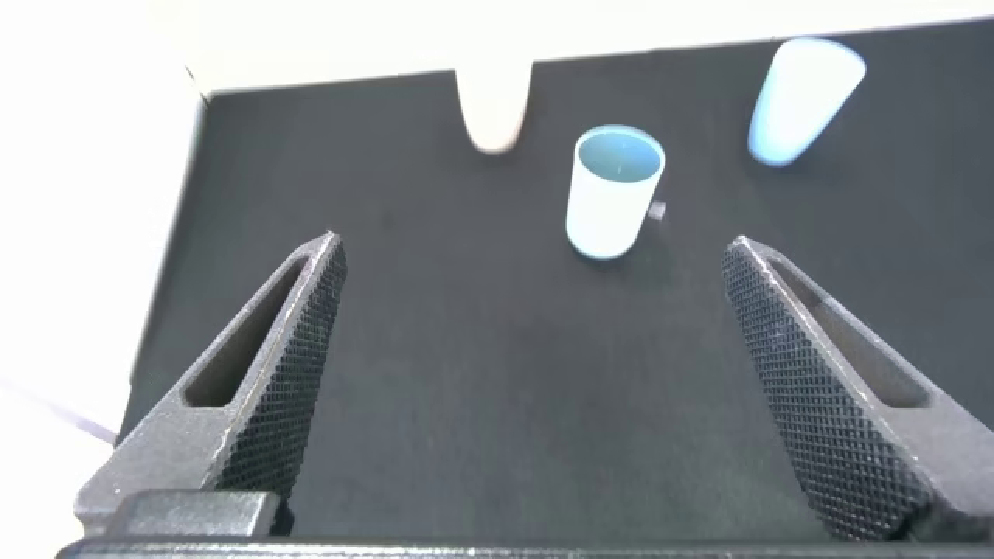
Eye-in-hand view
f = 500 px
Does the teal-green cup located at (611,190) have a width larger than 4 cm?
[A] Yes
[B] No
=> [A]
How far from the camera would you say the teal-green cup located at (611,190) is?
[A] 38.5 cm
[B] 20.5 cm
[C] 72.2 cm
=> [A]
